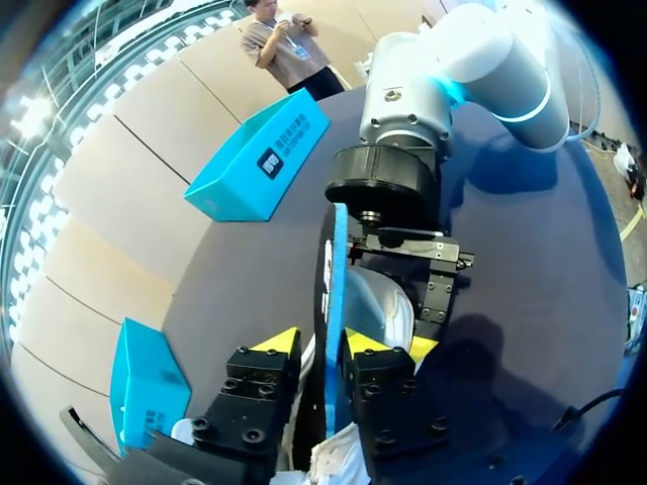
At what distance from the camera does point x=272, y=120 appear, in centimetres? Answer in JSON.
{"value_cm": 40.7}

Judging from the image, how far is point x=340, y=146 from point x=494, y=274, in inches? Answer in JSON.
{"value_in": 16.2}

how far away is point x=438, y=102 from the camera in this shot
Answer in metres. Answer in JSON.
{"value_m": 0.139}

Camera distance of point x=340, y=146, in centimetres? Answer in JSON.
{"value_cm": 45.4}

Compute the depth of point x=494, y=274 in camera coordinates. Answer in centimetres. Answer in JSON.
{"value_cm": 16.9}

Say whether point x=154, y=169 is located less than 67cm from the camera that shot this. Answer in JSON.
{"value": false}

